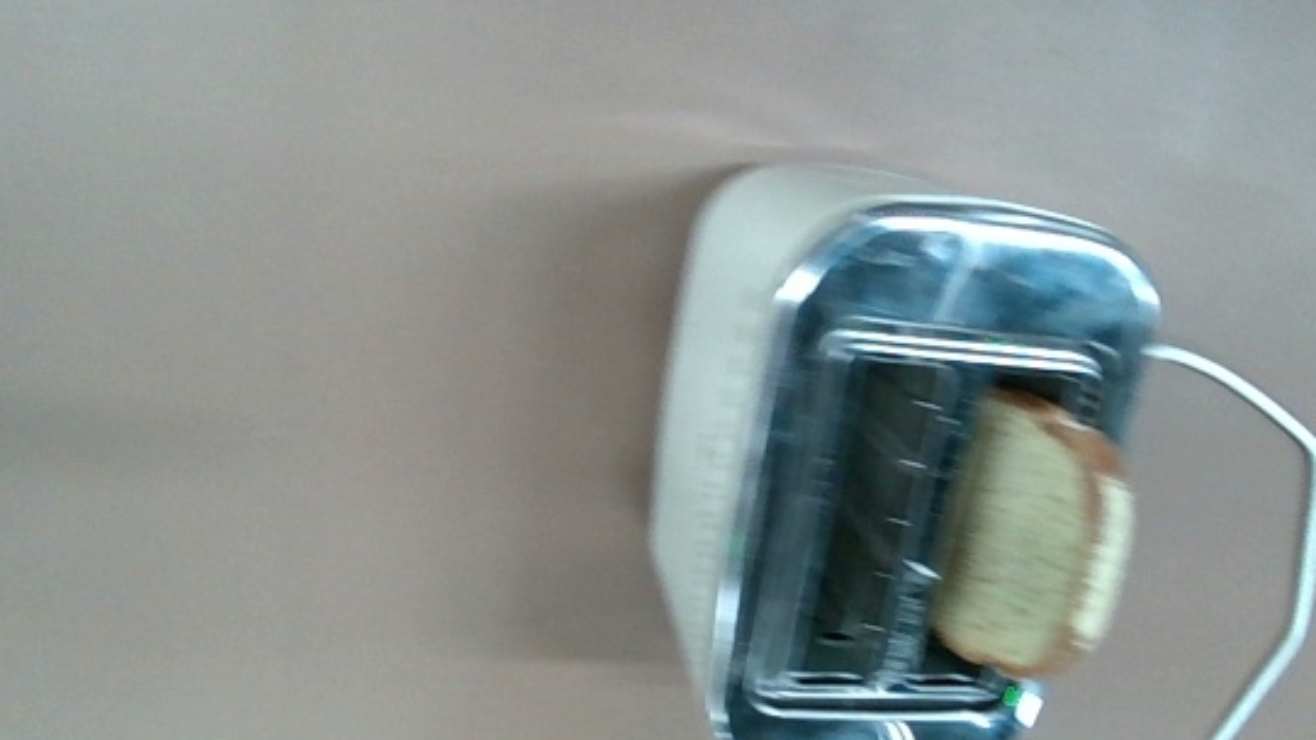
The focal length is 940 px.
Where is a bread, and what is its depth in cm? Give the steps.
Position in the image: (1039, 524)
Edge pixels: (1003, 669), (1069, 415)
Span in pixels = √((1069 − 1003)² + (669 − 415)²) = 262 px
Physical span ≈ 10.1 cm
Depth = focal length × physical span / span in pixels = 940 × 10.1 / 262 = 36.2 cm
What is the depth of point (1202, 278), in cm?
54.3
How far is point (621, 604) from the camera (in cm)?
56.4
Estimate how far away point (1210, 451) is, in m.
0.59
